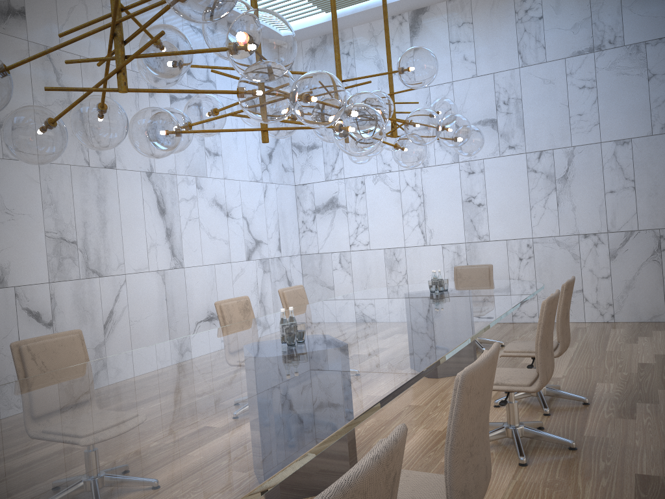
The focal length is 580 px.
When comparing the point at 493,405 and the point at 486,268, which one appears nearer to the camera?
the point at 493,405

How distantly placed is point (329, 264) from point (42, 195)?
514cm

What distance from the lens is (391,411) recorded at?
15.6 ft

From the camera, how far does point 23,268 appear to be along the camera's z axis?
5.72m

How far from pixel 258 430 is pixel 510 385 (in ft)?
7.26

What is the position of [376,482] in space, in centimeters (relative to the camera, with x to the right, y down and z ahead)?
(9, 47, 116)

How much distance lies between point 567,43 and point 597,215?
8.07ft

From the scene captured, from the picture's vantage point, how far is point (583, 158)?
26.5 feet

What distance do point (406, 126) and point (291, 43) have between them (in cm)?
221

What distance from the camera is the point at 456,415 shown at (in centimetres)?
182

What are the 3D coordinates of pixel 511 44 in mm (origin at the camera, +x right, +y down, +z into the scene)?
(2631, -3013, 8470)

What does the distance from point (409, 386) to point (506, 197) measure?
679 centimetres

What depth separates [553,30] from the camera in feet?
26.9

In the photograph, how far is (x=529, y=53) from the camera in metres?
8.35

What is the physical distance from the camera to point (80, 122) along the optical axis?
285 centimetres

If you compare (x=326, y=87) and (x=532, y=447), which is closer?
(x=326, y=87)

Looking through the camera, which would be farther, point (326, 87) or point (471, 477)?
point (326, 87)

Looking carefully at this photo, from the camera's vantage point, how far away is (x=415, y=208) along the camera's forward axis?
929cm

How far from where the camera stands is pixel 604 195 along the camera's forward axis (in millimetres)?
7994

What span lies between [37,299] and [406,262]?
5.53 m

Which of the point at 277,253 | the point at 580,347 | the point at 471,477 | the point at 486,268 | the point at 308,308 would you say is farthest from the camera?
the point at 277,253

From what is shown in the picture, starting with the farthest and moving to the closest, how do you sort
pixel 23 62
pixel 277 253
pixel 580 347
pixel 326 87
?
1. pixel 277 253
2. pixel 580 347
3. pixel 326 87
4. pixel 23 62

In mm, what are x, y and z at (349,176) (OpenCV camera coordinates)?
(282, -1246, 9823)
